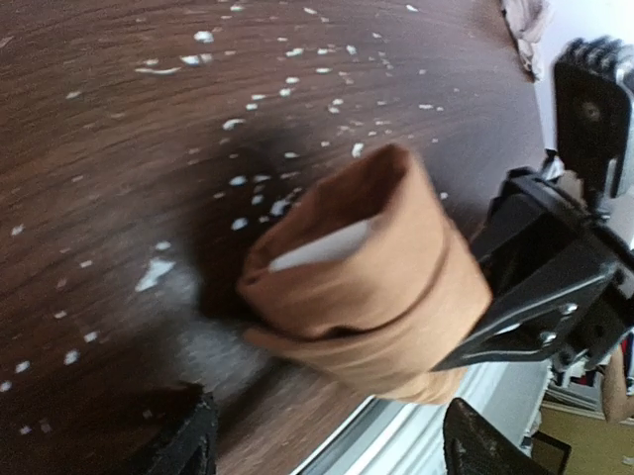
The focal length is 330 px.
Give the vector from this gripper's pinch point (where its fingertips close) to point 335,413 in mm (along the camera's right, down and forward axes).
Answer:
(3, 21, 42)

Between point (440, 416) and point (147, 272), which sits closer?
point (147, 272)

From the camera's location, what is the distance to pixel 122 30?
0.067m

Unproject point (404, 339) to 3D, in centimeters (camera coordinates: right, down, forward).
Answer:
(2.0, 2.3, 8.0)

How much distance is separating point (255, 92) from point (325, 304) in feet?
0.237

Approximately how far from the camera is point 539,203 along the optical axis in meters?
0.130

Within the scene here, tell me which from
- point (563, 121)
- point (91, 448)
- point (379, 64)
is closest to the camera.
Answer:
point (91, 448)

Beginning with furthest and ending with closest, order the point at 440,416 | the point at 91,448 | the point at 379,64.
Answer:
the point at 440,416, the point at 379,64, the point at 91,448

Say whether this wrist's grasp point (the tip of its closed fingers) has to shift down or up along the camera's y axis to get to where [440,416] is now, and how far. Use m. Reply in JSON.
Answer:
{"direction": "down", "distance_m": 0.071}

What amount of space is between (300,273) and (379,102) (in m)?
0.105

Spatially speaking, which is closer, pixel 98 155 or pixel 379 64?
pixel 98 155

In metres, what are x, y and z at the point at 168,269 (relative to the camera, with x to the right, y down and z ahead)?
(-0.044, 0.006, 0.085)

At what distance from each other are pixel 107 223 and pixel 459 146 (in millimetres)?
202

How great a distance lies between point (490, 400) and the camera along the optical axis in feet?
0.975

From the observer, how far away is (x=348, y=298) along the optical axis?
0.232 ft

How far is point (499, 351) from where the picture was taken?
12.1cm

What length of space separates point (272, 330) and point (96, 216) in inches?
2.25

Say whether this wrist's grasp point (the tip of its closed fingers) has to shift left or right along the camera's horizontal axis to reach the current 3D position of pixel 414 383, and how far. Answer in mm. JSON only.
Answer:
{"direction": "right", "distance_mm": 28}

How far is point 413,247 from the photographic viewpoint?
2.84 inches

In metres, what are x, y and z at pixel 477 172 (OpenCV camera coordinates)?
(0.111, -0.055, 0.224)

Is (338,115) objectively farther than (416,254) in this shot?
Yes

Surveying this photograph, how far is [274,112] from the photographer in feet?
0.345

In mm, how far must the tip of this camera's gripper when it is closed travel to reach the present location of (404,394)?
28

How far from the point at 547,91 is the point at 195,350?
0.566 m

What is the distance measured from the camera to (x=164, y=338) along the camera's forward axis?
85 mm

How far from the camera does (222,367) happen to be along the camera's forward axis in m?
0.098

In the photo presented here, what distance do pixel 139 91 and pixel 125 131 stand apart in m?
0.012
